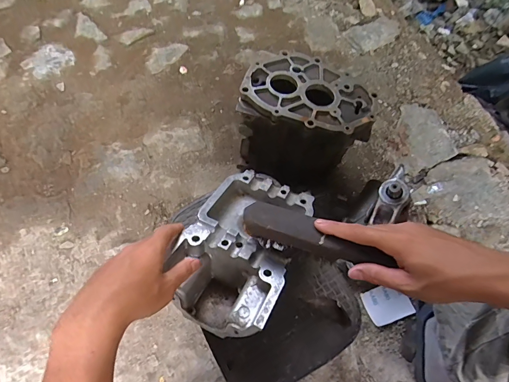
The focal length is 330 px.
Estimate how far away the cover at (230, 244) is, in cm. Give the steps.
Edge pixels: (263, 174), (201, 327)
True size: about 22.5 cm
Apparent size = sqrt((263 - 201)^2 + (327 - 174)^2) = 165 px
Distance = focal length * true size / apparent size = 330 * 22.5 / 165 = 45.0 cm
